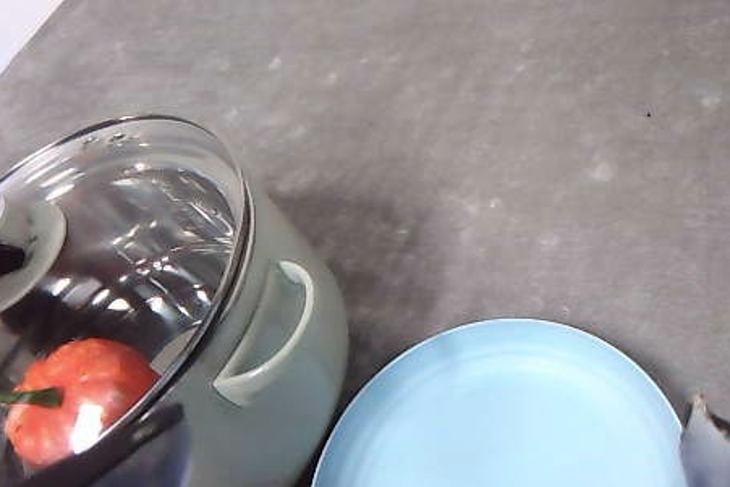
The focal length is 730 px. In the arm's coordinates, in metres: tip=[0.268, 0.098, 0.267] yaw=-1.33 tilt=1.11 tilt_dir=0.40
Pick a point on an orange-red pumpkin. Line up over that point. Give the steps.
Orange-red pumpkin: pixel (81, 395)
Where the gripper would land: below the image
Error right in the image: about -0.239 m
Error up in the image: about 0.138 m
Image right, in the arm's axes = (cos(yaw), sin(yaw)) = (cos(-1.33), sin(-1.33)) = (0.238, -0.971)
Image up, in the arm's axes = (-sin(yaw), cos(yaw)) = (0.971, 0.238)
Move = error right * image right + error up * image up = -0.239 * (0.238, -0.971) + 0.138 * (0.971, 0.238) = (0.077, 0.265) m
New position = tip + move = (0.268, 0.098) + (0.077, 0.265) = (0.345, 0.363) m
Length of the move = sqrt(0.077^2 + 0.265^2) = 0.276 m
Lined up before the move (within 0.02 m)? 0.276 >= 0.02, so no
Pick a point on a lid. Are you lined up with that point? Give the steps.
Lid: pixel (133, 235)
Where the gripper would land: below the image
Error right in the image: about -0.256 m
Error up in the image: about 0.269 m
Image right, in the arm's axes = (cos(yaw), sin(yaw)) = (cos(-1.33), sin(-1.33)) = (0.238, -0.971)
Image up, in the arm's axes = (-sin(yaw), cos(yaw)) = (0.971, 0.238)
Move = error right * image right + error up * image up = -0.256 * (0.238, -0.971) + 0.269 * (0.971, 0.238) = (0.200, 0.313) m
New position = tip + move = (0.268, 0.098) + (0.200, 0.313) = (0.468, 0.411) m
Length of the move = sqrt(0.200^2 + 0.313^2) = 0.371 m
Lined up (within 0.02 m)? 0.371 >= 0.02, so no
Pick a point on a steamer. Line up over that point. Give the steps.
Steamer: pixel (272, 382)
Where the gripper would land: below the image
Error right in the image: about -0.122 m
Error up in the image: about 0.120 m
Image right, in the arm's axes = (cos(yaw), sin(yaw)) = (cos(-1.33), sin(-1.33)) = (0.238, -0.971)
Image up, in the arm's axes = (-sin(yaw), cos(yaw)) = (0.971, 0.238)
Move = error right * image right + error up * image up = -0.122 * (0.238, -0.971) + 0.120 * (0.971, 0.238) = (0.087, 0.147) m
New position = tip + move = (0.268, 0.098) + (0.087, 0.147) = (0.355, 0.245) m
Length of the move = sqrt(0.087^2 + 0.147^2) = 0.171 m
Lined up before the move (within 0.02 m)? 0.171 >= 0.02, so no
